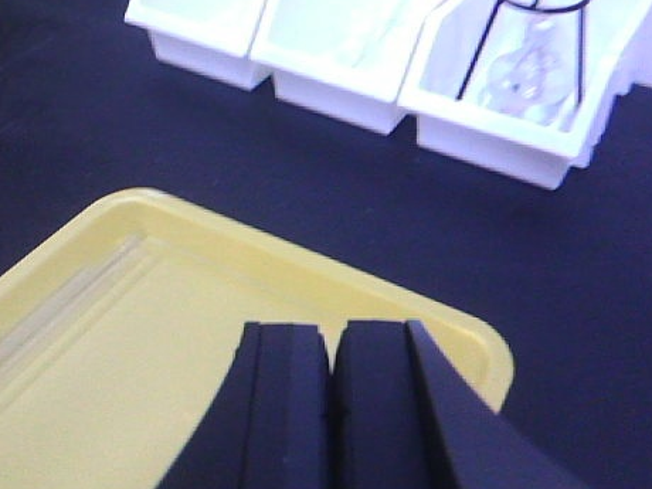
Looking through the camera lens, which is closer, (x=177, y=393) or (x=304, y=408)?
(x=304, y=408)

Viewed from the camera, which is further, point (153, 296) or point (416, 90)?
point (416, 90)

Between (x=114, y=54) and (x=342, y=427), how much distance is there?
75.5cm

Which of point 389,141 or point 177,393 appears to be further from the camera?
point 389,141

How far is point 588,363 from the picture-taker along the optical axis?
462 millimetres

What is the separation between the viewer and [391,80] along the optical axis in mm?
589

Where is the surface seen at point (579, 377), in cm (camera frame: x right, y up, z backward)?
(16.1, -8.4, -45.5)

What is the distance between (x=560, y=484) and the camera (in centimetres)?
7.8

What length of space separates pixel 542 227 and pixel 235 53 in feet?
1.055

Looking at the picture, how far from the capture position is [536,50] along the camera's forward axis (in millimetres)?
609

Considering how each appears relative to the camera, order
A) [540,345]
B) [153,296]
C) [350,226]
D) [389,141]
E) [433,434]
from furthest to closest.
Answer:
[389,141], [350,226], [153,296], [540,345], [433,434]

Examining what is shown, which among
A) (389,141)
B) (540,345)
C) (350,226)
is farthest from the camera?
(389,141)

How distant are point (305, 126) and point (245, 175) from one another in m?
0.089

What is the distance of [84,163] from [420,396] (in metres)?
0.584

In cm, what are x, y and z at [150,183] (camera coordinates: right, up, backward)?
(-15.1, 5.3, -60.4)

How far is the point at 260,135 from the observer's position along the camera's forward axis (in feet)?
2.146

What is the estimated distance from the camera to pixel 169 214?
0.530 m

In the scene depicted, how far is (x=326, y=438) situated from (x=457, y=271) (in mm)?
442

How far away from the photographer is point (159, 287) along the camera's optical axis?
0.515 meters

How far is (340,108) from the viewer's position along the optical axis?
0.655m

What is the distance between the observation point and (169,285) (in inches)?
20.33

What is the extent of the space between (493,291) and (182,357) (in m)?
0.222

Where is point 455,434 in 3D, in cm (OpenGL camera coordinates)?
(1.6, -2.3, -8.6)
